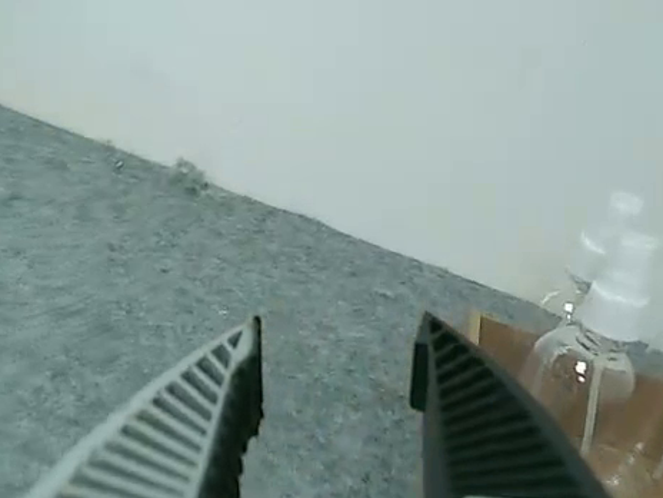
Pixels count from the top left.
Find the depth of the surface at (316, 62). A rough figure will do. 0.52 metres
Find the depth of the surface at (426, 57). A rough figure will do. 0.50 metres
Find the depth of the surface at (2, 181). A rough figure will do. 0.47 metres
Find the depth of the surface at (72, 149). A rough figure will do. 0.53 metres
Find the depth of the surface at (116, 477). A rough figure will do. 0.09 metres
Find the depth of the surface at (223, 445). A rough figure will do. 0.10 metres
